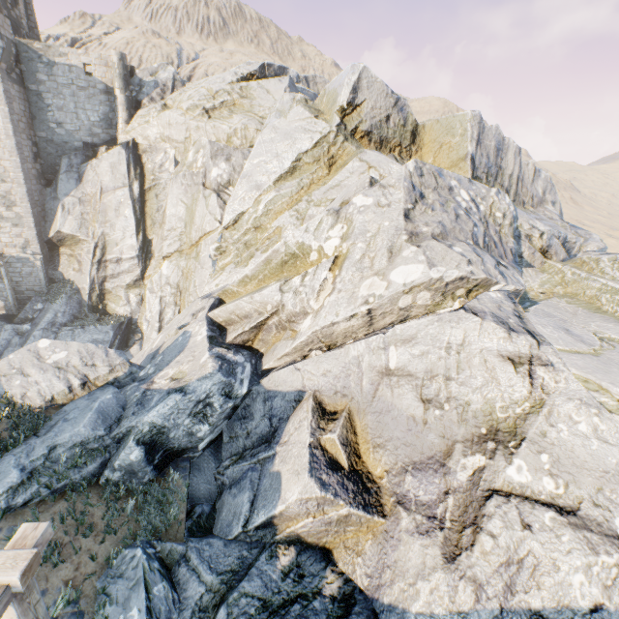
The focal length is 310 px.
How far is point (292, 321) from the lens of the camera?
881 centimetres

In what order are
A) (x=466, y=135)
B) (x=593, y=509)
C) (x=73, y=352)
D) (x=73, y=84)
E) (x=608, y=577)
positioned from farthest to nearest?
(x=73, y=84) → (x=466, y=135) → (x=73, y=352) → (x=593, y=509) → (x=608, y=577)

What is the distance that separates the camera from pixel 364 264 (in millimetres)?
7922

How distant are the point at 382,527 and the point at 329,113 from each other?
17872 millimetres

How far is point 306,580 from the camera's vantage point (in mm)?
4582

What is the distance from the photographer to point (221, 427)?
8.05m

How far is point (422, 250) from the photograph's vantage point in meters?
7.21

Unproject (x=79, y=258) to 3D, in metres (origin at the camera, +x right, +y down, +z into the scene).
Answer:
(-17.57, -3.88, 23.67)

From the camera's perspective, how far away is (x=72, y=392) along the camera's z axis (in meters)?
9.41

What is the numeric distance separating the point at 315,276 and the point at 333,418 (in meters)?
3.81

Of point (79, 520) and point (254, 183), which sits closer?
point (79, 520)

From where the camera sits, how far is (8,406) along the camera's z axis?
877cm

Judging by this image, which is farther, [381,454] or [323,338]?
[323,338]

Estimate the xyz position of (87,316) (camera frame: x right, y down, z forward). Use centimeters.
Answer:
(-1622, 53, 2261)

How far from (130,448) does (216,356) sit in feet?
8.87

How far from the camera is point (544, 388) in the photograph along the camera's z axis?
4.73m

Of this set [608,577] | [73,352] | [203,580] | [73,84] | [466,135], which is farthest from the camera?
[73,84]

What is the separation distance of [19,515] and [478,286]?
1126 centimetres

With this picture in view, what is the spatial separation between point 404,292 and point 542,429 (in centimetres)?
355

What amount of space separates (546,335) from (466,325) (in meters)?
4.21

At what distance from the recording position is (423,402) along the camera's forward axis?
5609 millimetres

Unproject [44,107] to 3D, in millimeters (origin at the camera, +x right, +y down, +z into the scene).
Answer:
(-19618, -14955, 22953)

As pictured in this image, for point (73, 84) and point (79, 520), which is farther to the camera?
point (73, 84)
